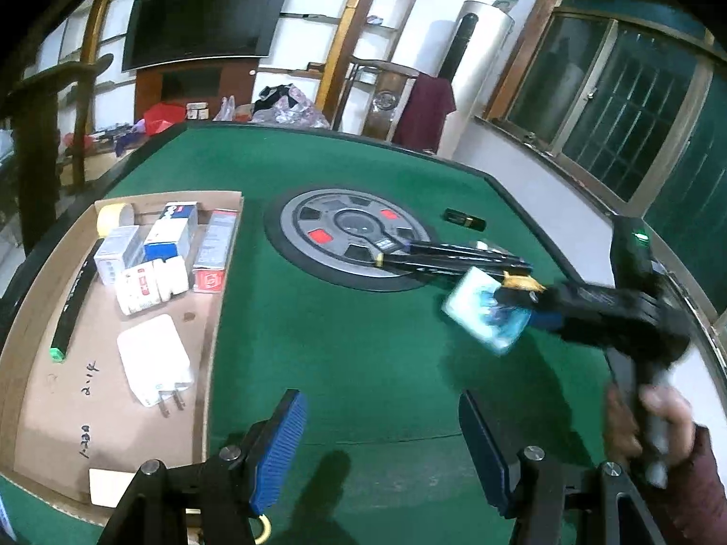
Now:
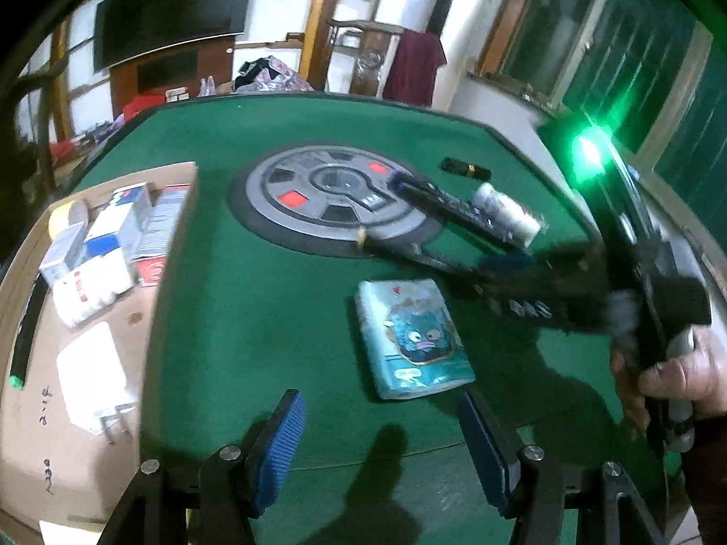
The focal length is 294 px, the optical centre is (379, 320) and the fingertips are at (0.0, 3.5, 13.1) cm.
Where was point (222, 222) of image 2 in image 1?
[260, 247]
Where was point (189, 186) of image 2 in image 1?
[236, 213]
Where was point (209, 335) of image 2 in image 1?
[252, 339]
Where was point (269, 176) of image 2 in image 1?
[300, 213]
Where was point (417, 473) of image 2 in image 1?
[409, 455]
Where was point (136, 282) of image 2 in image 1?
[190, 287]
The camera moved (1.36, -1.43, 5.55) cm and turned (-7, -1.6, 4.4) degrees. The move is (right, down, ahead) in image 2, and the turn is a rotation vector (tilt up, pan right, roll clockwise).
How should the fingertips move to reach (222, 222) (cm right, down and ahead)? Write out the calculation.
Match in image 1: (260, 247)
Lens distortion: too large to triangulate
Depth by eye ≈ 21.4 cm
Right of the camera ≈ -13.4 cm
Down from the camera ≈ -8.4 cm
From the fingertips = (right, down, depth) − fingertips = (-13.4, -8.4, 21.4) − (0.0, 3.5, 13.1) = (-13.4, -11.9, 8.3) cm
Would closing now pinch that exact spot? no
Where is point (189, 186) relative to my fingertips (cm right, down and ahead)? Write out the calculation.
Match in image 1: (236, 213)
Lens distortion: too large to triangulate
Depth by eye ≈ 18.4 cm
Right of the camera ≈ -15.5 cm
Down from the camera ≈ -11.0 cm
From the fingertips = (right, down, depth) − fingertips = (-15.5, -11.0, 18.4) − (0.0, 3.5, 13.1) = (-15.5, -14.5, 5.3) cm
Would closing now pinch that exact spot? no
